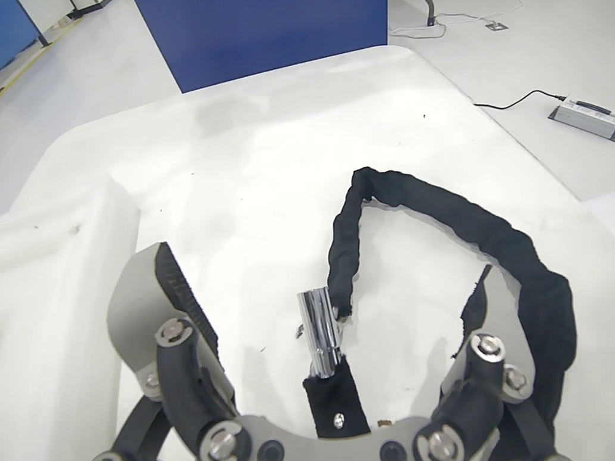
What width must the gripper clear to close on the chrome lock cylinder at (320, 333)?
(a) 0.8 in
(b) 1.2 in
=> (a) 0.8 in
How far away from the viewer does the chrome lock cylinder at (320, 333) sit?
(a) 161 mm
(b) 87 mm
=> (a) 161 mm
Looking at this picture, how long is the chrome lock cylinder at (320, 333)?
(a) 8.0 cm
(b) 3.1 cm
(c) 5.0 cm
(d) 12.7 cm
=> (c) 5.0 cm
